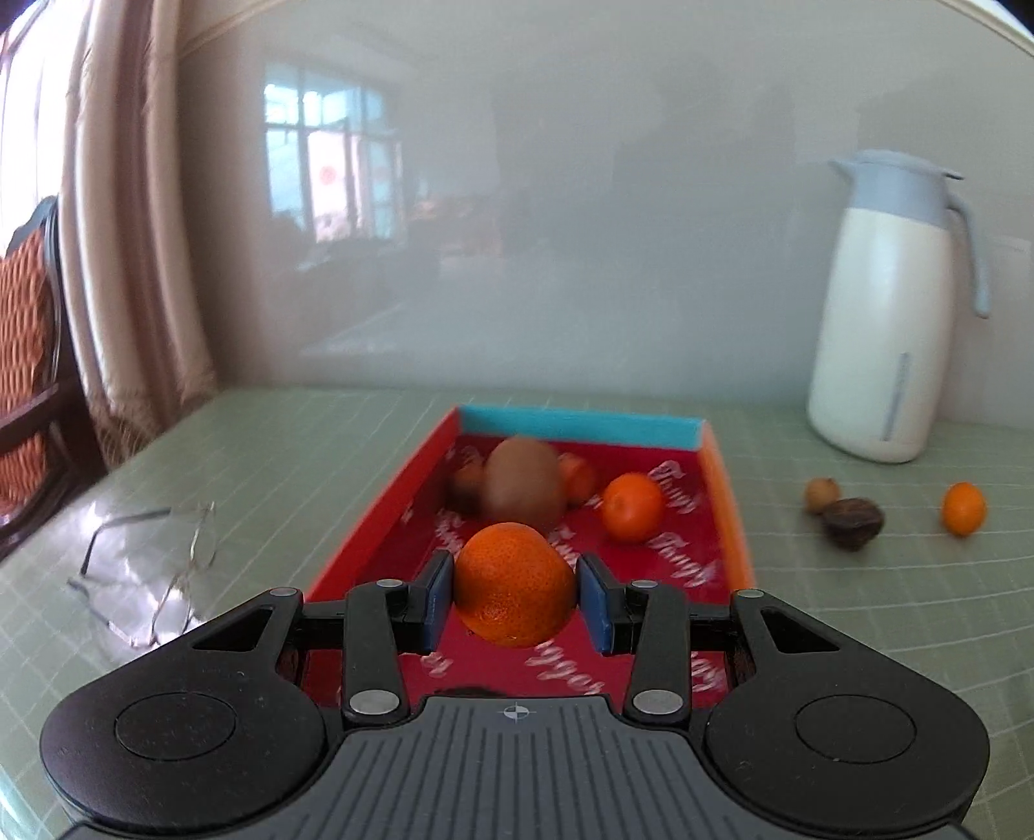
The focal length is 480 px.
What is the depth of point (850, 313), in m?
0.311
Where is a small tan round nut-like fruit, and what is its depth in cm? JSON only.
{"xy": [821, 495], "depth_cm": 27.6}
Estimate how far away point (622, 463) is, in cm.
31.1
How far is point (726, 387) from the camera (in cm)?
46.7
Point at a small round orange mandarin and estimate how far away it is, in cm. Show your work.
Location: (634, 506)
Edges: (623, 542), (641, 473)
Size in the image = sqrt((641 - 623)^2 + (542 - 473)^2) = 71 px
Actual size ≈ 4.0 cm
Depth = focal length * actual size / size in the image = 480 * 4.0 / 71 = 27.0 cm
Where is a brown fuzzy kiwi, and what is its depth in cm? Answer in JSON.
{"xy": [522, 484], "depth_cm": 26.1}
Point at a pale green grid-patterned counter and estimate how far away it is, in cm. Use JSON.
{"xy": [337, 439], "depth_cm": 41.2}
